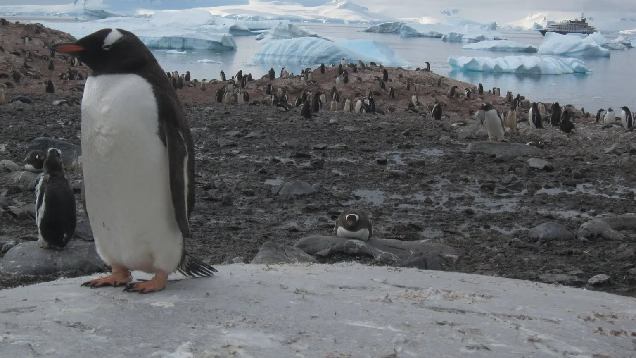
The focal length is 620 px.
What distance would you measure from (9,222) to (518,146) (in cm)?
702

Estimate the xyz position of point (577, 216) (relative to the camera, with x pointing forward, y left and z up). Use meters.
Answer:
(6.31, -2.64, -0.38)

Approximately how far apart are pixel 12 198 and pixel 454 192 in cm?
484

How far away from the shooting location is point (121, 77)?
8.93ft

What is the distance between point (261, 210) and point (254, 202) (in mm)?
251

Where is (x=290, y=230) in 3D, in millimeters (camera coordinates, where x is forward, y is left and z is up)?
(5695, 248, -475)

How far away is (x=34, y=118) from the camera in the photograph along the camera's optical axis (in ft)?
37.2

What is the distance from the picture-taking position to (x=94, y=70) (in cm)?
281

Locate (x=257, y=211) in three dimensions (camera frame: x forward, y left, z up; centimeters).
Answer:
(633, 62, -33)

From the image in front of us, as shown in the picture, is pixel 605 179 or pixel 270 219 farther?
pixel 605 179

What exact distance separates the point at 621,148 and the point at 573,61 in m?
33.7

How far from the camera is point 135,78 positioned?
2.72 metres

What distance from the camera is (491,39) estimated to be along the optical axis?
68000 mm

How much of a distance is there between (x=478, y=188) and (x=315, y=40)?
3242 centimetres

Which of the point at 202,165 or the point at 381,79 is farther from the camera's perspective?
the point at 381,79

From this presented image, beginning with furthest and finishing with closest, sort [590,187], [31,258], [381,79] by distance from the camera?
[381,79] → [590,187] → [31,258]

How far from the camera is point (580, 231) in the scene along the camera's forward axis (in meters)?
5.54

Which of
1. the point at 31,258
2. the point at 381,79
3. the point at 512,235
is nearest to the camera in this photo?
the point at 31,258

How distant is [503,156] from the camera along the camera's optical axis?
359 inches

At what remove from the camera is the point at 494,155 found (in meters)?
9.20

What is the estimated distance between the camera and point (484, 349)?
2.23 metres

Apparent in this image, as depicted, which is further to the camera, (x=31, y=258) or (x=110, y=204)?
(x=31, y=258)

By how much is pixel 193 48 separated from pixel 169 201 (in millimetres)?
49354
